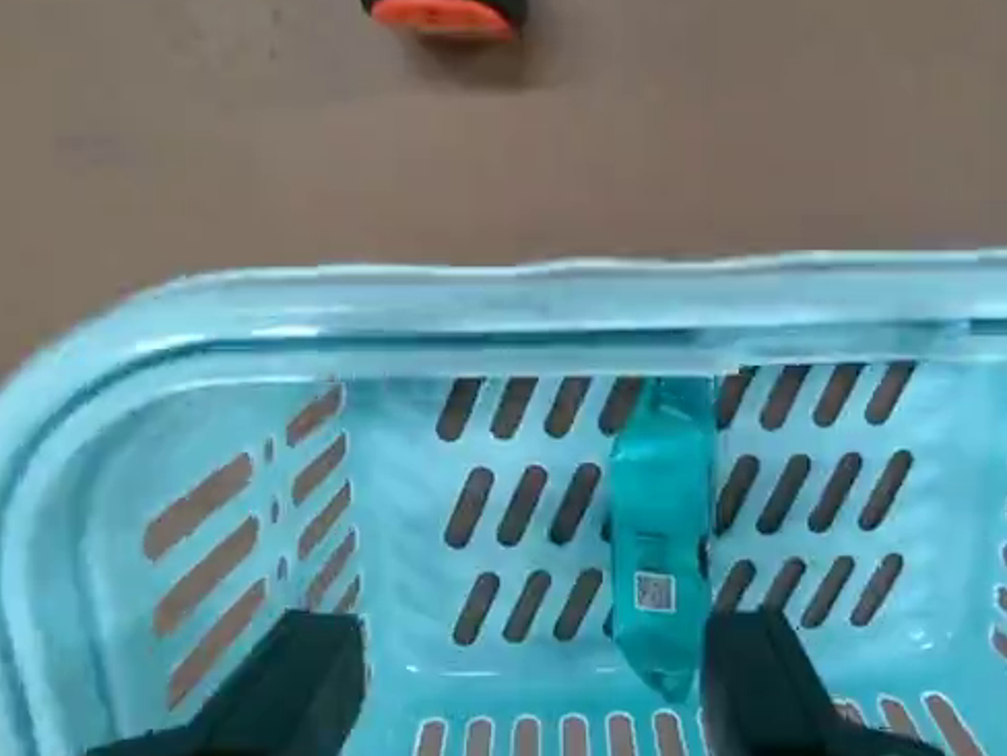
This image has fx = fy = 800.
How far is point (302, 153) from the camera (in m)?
0.296
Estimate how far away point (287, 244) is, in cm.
30.3
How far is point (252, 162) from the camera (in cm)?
29.6
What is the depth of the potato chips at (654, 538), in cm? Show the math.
True span: about 3.6 cm
Edge pixels: (607, 537), (706, 541)
Apparent span = sqrt((706 - 607)^2 + (541 - 537)^2) = 99 px
Depth = focal length * true span / apparent span = 800 * 3.6 / 99 = 29.1 cm
